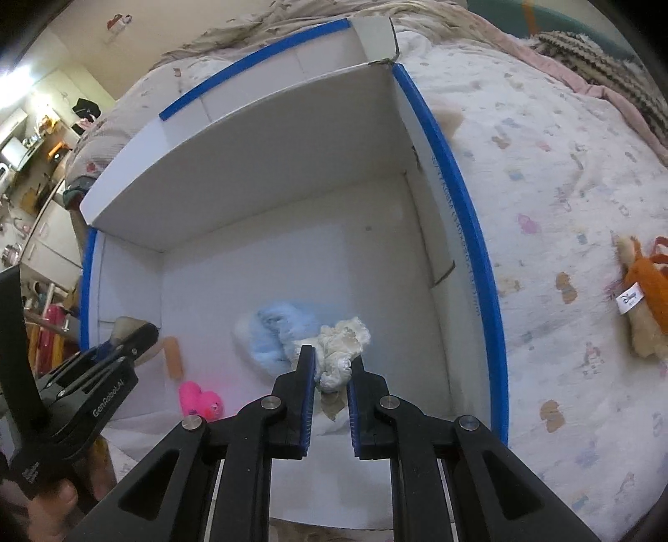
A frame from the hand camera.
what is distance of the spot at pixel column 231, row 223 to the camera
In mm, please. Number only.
268
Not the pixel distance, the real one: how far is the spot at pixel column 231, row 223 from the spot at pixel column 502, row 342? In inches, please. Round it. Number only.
11
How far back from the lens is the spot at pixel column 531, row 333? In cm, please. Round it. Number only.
16
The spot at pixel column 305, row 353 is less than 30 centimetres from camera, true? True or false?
true
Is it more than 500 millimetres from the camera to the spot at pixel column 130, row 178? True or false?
false
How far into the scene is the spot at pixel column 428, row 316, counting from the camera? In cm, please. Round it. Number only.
19
